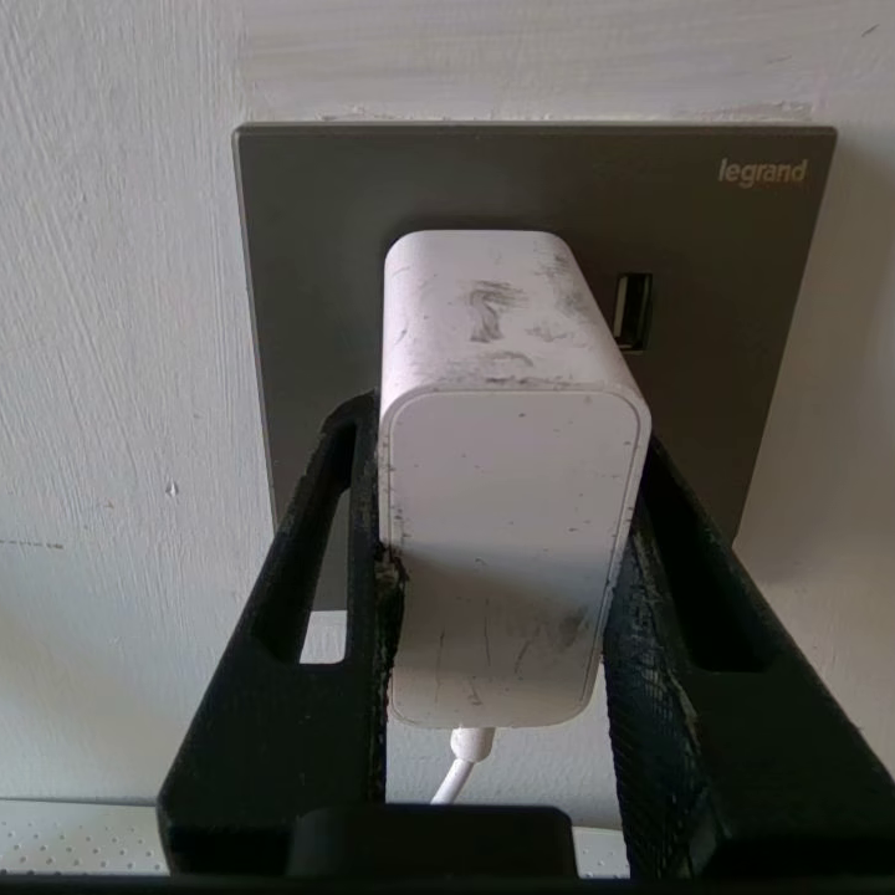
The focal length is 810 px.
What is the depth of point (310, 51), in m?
0.12
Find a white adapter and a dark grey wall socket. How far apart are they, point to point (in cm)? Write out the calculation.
White adapter: pixel (516, 418), depth ≈ 9.0 cm
Dark grey wall socket: pixel (676, 203), depth ≈ 11.9 cm
Offset in the image plane ≈ 4.3 cm
Depth offset = 11.9 − 9.0 = 2.9 cm
Distance = √(offset in the image plane² + depth offset²) = √(4.3² + 2.9²) = 5.2 cm
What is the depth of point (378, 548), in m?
0.10
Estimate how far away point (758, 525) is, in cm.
15.9
